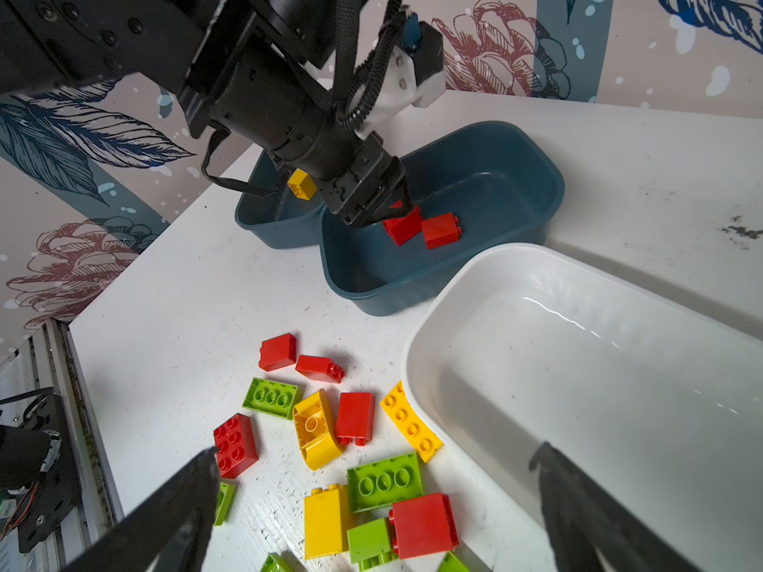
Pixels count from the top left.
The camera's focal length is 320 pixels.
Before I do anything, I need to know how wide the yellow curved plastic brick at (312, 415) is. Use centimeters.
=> 3.8 cm
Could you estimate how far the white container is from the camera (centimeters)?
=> 22.6 cm
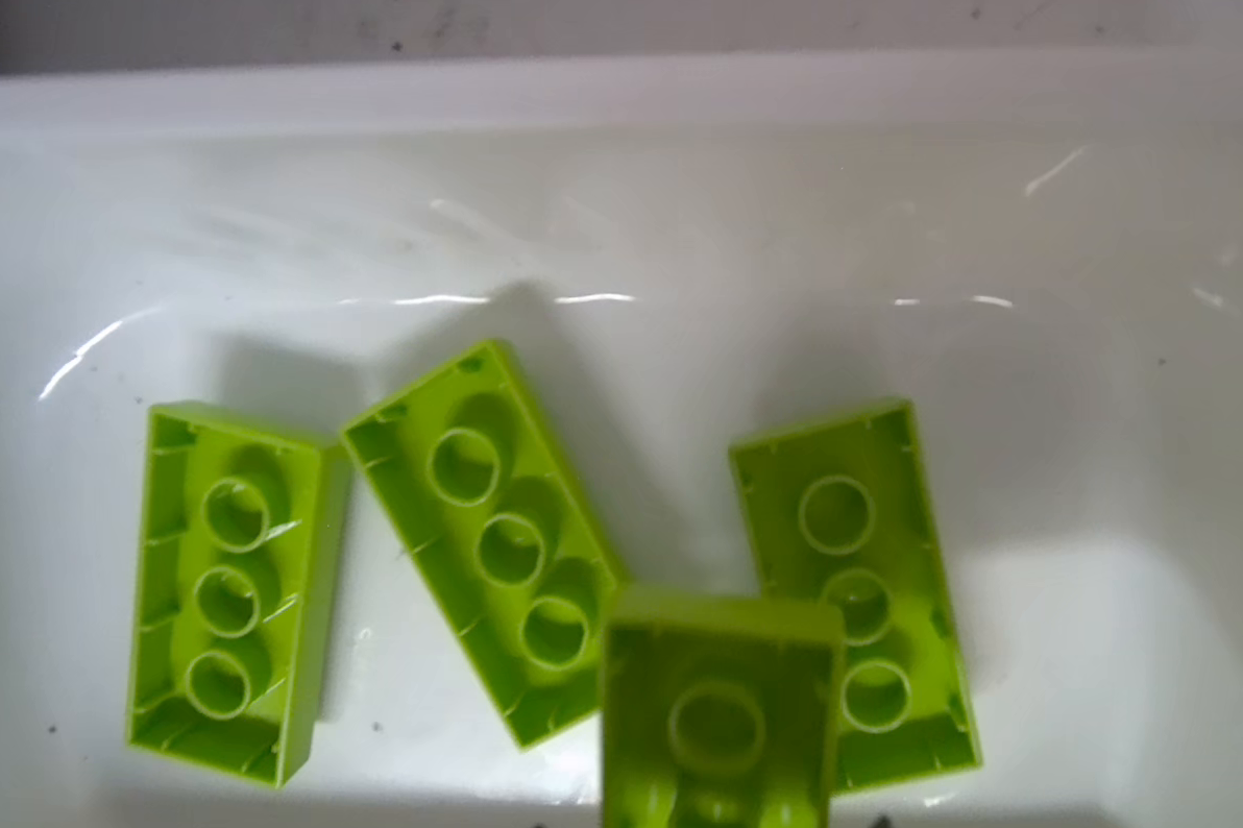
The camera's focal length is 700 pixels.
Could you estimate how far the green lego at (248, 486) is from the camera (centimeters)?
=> 12.4 cm
